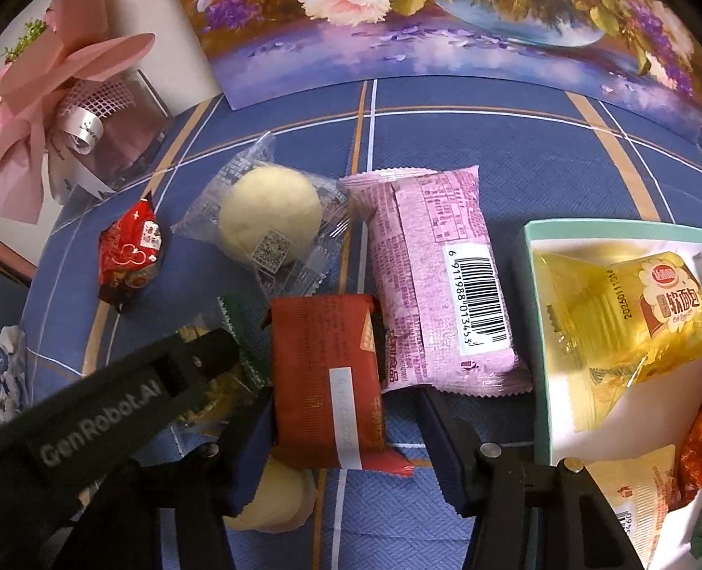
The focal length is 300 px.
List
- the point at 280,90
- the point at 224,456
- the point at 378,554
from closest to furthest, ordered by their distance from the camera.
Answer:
1. the point at 224,456
2. the point at 378,554
3. the point at 280,90

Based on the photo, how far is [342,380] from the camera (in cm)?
10.3

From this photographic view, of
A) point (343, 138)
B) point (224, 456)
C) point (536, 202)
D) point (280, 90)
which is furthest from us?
point (280, 90)

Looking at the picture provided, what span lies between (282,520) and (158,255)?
7.21 inches

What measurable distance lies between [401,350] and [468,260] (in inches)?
1.61

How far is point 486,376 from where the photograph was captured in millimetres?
97

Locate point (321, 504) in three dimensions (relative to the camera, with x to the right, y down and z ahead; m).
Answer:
(-0.013, 0.098, 0.106)

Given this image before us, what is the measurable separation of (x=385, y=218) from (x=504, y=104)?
17.9cm

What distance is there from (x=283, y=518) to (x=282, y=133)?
262 mm

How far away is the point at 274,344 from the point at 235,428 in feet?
0.122

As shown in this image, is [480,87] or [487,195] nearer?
[487,195]

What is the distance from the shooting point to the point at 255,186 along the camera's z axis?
0.455ft

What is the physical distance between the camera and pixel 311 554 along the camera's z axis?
0.094 m

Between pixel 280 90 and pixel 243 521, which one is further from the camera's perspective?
pixel 280 90

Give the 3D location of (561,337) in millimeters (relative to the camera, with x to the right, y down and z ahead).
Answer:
(82, 18, 93)

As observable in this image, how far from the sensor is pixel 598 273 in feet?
0.274

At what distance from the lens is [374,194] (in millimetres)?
129

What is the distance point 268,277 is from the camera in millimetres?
137

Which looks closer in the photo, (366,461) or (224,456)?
(224,456)

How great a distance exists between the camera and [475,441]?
7.4cm

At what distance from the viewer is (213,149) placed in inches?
9.62

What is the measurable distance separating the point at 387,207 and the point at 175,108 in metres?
0.413

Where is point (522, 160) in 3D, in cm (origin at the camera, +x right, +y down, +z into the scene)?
(11.1, -8.4, 15.9)
